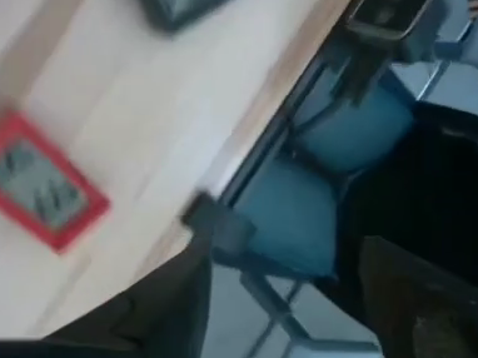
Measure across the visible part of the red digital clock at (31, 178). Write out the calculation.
Actual size ~ 3.5 cm
Edge pixels: (3, 212), (57, 148)
Apparent size = sqrt((57 - 3)**2 + (212 - 148)**2) = 84 px
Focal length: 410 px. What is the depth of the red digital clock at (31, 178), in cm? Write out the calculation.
Depth = focal length * actual size / apparent size = 410 * 3.5 / 84 = 17.1 cm
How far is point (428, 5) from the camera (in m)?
0.233
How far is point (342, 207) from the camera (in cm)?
73.5
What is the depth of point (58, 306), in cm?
22.3
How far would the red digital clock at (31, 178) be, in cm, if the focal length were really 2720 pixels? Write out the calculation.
Depth = focal length * actual size / apparent size = 2720 * 3.5 / 84 = 113.3 cm
